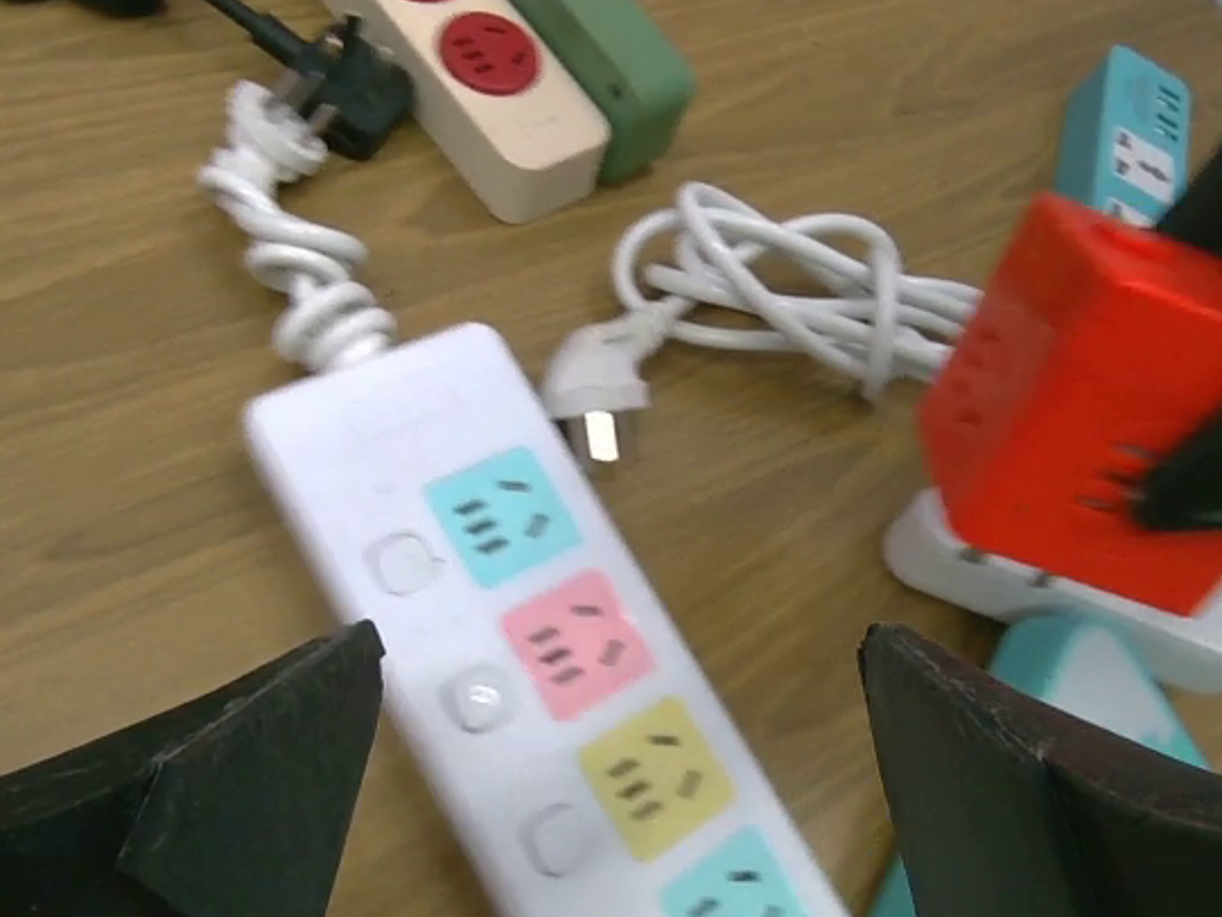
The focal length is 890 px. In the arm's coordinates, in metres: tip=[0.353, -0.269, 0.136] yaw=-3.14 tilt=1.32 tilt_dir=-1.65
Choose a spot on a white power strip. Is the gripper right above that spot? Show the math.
White power strip: pixel (583, 732)
Spot straight below the gripper: (526, 743)
Error right in the image ≈ 0.015 m
Error up in the image ≈ 0.004 m
Image right, in the arm's axes = (cos(yaw), sin(yaw)) = (cos(-3.14), sin(-3.14)) = (-1.000, -0.002)
Image up, in the arm's axes = (-sin(yaw), cos(yaw)) = (0.002, -1.000)
Move = error right * image right + error up * image up = 0.015 * (-1.000, -0.002) + 0.004 * (0.002, -1.000) = (-0.015, -0.004) m
Target = tip + move = (0.353, -0.269) + (-0.015, -0.004) = (0.338, -0.273) m
Distance to move = sqrt((-0.015)^2 + (-0.004)^2) = 0.016 m
Lined up (within 0.02 m)? 0.016 < 0.02, so yes
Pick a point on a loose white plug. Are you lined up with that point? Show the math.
Loose white plug: pixel (597, 398)
Spot straight below the gripper: (526, 743)
Error right in the image ≈ 0.015 m
Error up in the image ≈ 0.105 m
Image right, in the arm's axes = (cos(yaw), sin(yaw)) = (cos(-3.14), sin(-3.14)) = (-1.000, -0.002)
Image up, in the arm's axes = (-sin(yaw), cos(yaw)) = (0.002, -1.000)
Move = error right * image right + error up * image up = 0.015 * (-1.000, -0.002) + 0.105 * (0.002, -1.000) = (-0.015, -0.105) m
Target = tip + move = (0.353, -0.269) + (-0.015, -0.105) = (0.338, -0.374) m
Distance to move = sqrt((-0.015)^2 + (-0.105)^2) = 0.106 m
Lined up (within 0.02 m)? 0.106 >= 0.02, so no
